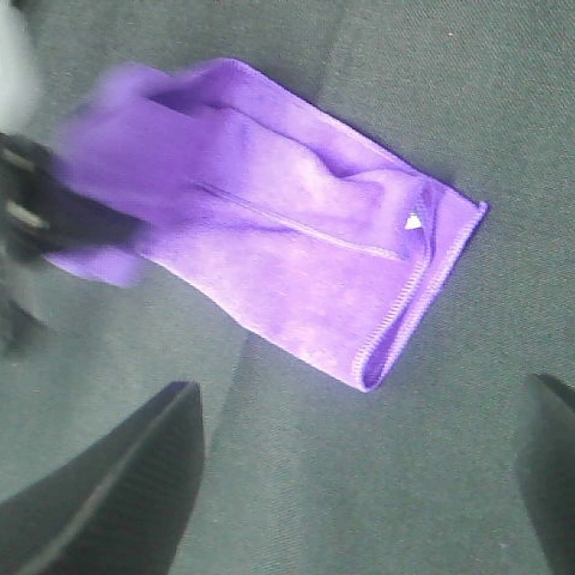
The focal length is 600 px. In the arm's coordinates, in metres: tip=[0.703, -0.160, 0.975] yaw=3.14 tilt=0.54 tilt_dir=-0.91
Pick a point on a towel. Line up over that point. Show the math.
Towel: at (297, 240)
Going straight down, the gripper lands at: (484, 345)
Offset right in the image ≈ -0.107 m
Offset up in the image ≈ 0.059 m
Image right, in the arm's axes = (cos(yaw), sin(yaw)) = (cos(3.14), sin(3.14)) = (-1.000, 0.002)
Image up, in the arm's axes = (-sin(yaw), cos(yaw)) = (-0.002, -1.000)
Move = offset right × image right + offset up × image up = -0.107 × (-1.000, 0.002) + 0.059 × (-0.002, -1.000) = (0.107, -0.059) m
Target = tip + move = (0.703, -0.160) + (0.107, -0.059) = (0.810, -0.219) m
Length of the move = √(0.107² + (-0.059)²) = 0.122 m
Lined up before moving (within 0.02 m)? 0.122 ≥ 0.02, so no
